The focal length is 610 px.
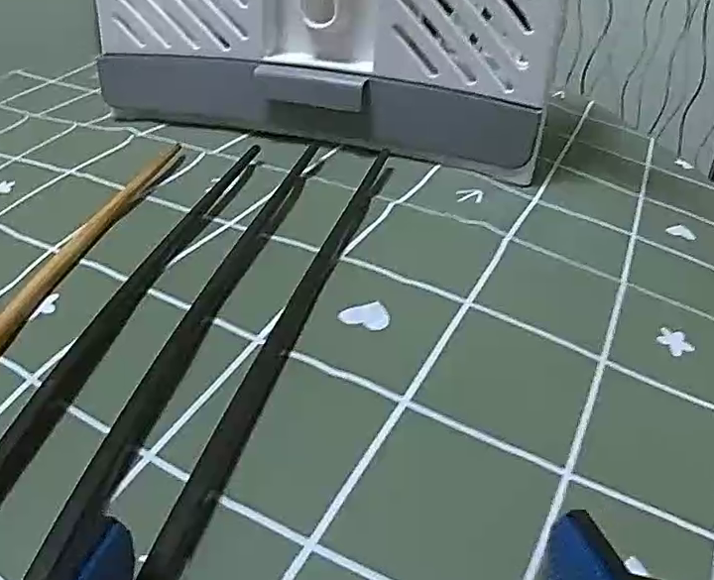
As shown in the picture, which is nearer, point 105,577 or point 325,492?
point 105,577

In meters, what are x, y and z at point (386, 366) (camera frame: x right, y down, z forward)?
(0.008, 0.022, 0.174)

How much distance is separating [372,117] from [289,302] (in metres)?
0.12

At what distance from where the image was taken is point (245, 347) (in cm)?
17.6

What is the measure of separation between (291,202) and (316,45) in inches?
3.49

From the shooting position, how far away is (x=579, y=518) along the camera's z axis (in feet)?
0.36

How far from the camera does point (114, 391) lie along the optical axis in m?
0.16

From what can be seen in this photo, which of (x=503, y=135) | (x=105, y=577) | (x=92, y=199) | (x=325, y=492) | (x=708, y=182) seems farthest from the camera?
(x=708, y=182)

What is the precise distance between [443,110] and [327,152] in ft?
0.20

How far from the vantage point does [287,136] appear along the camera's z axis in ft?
0.99

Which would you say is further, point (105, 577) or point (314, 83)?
point (314, 83)

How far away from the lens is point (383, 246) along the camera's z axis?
0.22 metres

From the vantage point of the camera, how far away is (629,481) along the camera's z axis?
146 millimetres

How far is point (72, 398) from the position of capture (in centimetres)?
15.6

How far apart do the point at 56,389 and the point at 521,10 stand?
8.92 inches

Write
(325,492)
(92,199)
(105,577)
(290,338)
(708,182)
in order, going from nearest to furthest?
(105,577) < (325,492) < (290,338) < (92,199) < (708,182)

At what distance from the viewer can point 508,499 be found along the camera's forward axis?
14.0cm

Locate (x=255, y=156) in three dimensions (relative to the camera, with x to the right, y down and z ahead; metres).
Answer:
(-0.045, -0.061, 0.268)

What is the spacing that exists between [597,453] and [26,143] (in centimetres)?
31.5

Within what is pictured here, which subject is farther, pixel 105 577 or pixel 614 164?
pixel 614 164

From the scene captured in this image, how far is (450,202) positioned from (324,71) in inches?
3.46

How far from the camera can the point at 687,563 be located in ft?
0.41

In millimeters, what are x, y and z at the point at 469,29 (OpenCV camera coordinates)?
(49, -114, 245)
